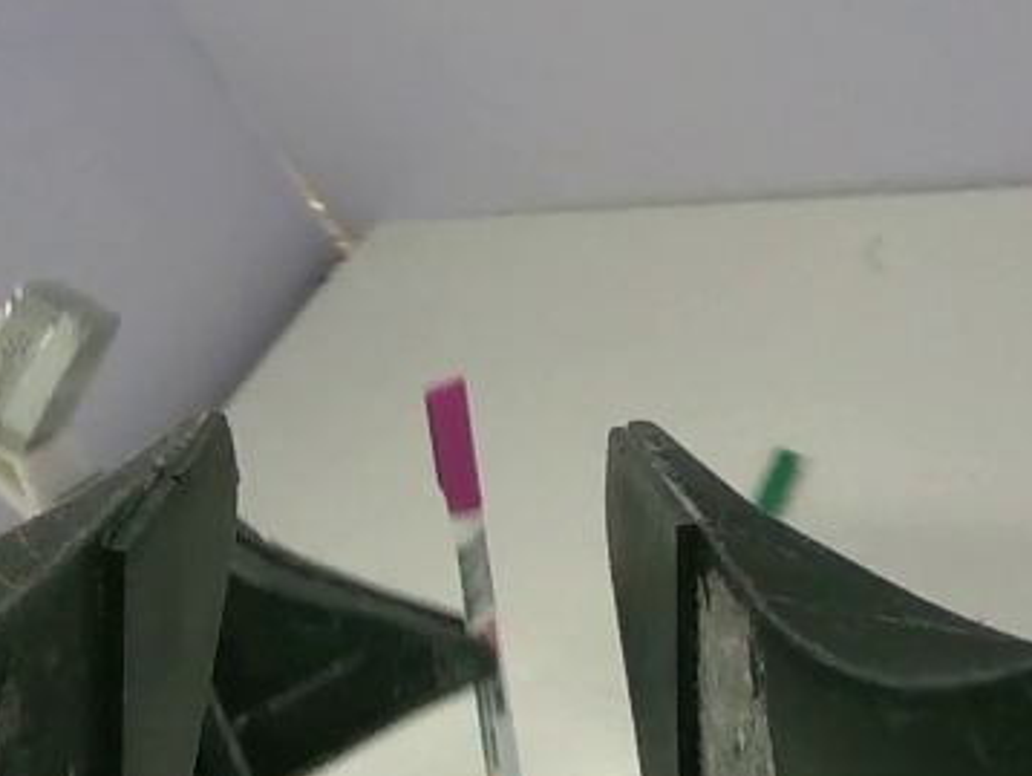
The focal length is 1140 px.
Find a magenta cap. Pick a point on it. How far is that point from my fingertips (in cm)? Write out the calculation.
Where the fingertips would meet: at (442, 431), depth: about 14.9 cm
Magenta cap: at (448, 399), depth: about 34.4 cm
Forward = object depth - fingertip depth = 34.4 - 14.9 = 19.5 cm
Right of the fingertips: about -0.2 cm
Down from the fingertips: about 1.2 cm
Total distance = sqrt(forward^2 + right^2 + down^2) = sqrt(19.5^2 + (-0.2)^2 + 1.2^2) = 19.5 cm
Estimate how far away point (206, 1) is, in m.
0.911
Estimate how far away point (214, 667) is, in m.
0.320
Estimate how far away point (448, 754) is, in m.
0.557
